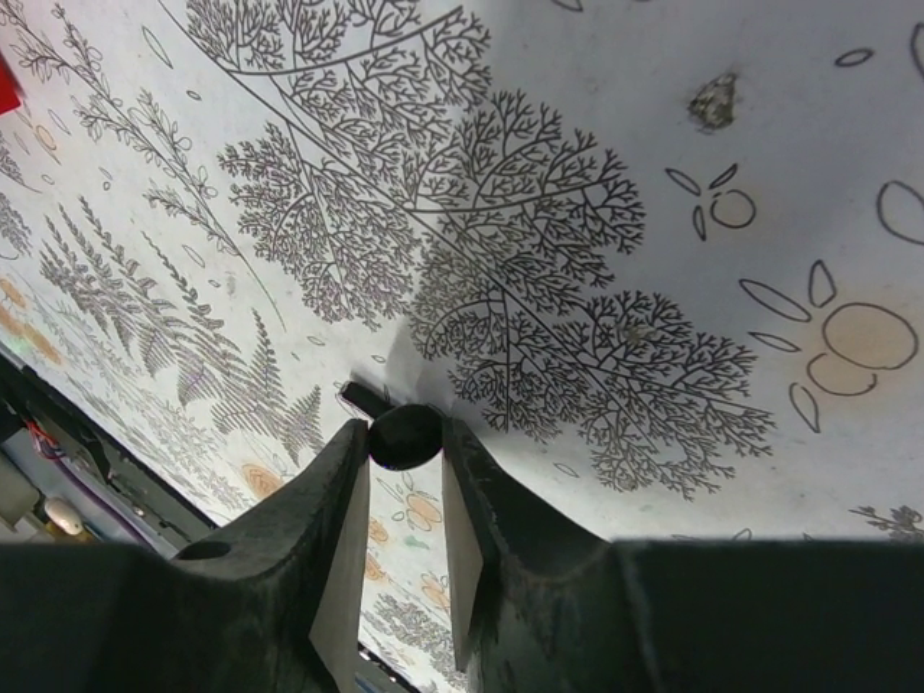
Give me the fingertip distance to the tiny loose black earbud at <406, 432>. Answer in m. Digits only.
0.002
